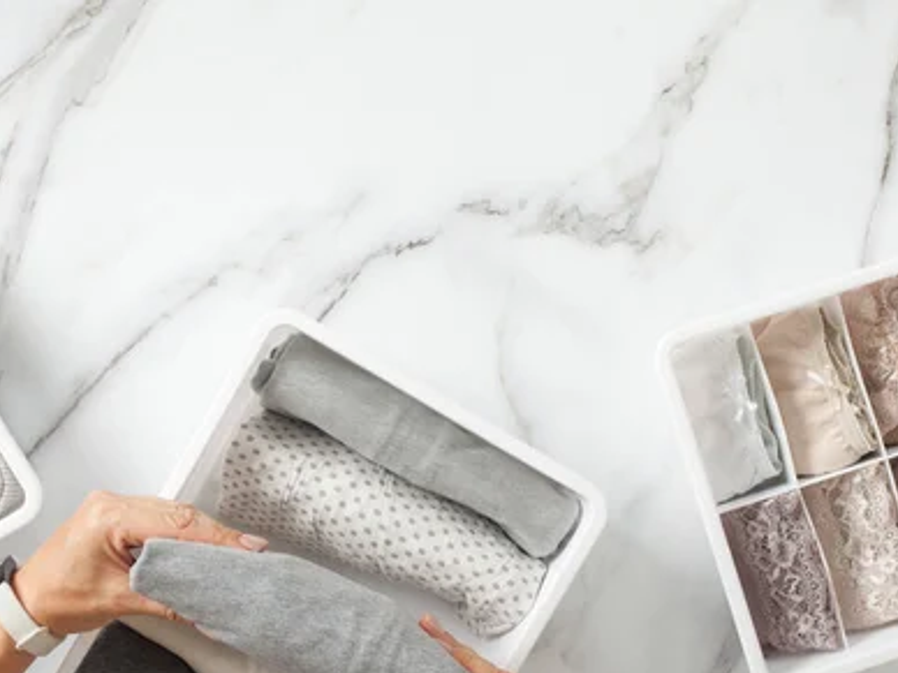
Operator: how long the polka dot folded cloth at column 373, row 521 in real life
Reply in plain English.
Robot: It comes to about 8.2 inches.
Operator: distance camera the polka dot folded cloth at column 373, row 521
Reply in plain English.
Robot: That's 44.8 inches.
